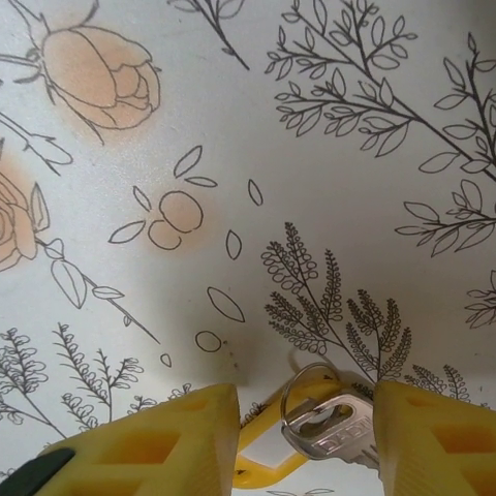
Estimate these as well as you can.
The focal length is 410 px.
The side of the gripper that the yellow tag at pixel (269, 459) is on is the left.
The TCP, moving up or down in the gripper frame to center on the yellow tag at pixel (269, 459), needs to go 3.0 centimeters down.
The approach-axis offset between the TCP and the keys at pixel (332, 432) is 0.7 centimeters.
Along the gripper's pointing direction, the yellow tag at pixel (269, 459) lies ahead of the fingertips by 0.8 centimeters.
